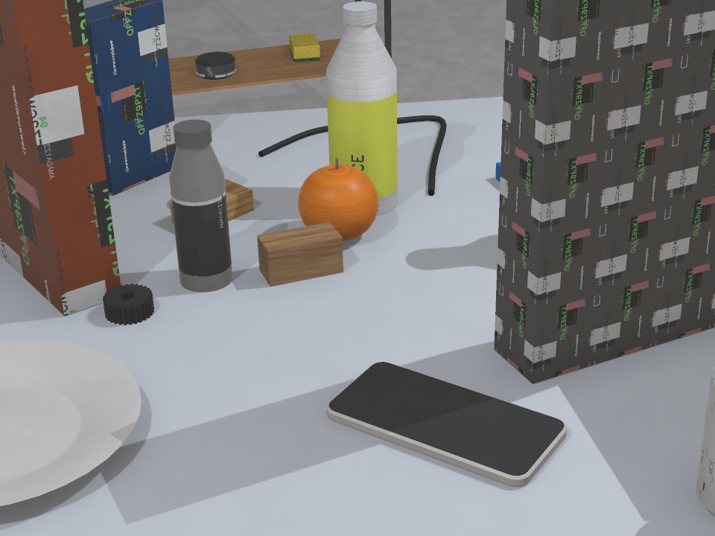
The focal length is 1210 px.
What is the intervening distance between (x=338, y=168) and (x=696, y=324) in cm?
33.6

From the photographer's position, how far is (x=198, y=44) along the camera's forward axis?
3.551 meters

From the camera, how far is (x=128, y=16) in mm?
1139

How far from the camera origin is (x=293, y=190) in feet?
3.911

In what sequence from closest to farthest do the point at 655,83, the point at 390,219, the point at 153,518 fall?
the point at 153,518 → the point at 655,83 → the point at 390,219

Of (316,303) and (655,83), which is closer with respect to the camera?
(655,83)

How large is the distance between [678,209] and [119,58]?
552 millimetres

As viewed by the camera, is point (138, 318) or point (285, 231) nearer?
point (138, 318)

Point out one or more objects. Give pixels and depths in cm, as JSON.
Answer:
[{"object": "gear", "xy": [128, 304], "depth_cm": 97.1}]

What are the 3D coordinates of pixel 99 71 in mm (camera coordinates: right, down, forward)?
(-241, -183, 1132)

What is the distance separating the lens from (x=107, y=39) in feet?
3.703

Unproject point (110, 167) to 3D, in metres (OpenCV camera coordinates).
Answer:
(-0.239, -0.097, 1.178)

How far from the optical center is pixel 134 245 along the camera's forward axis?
109.7 cm

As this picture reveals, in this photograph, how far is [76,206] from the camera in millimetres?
956

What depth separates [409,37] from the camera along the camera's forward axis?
3.560 metres

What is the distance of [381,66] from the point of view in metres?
1.078

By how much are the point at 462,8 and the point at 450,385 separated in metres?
3.077

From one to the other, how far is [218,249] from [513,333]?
26.3 cm
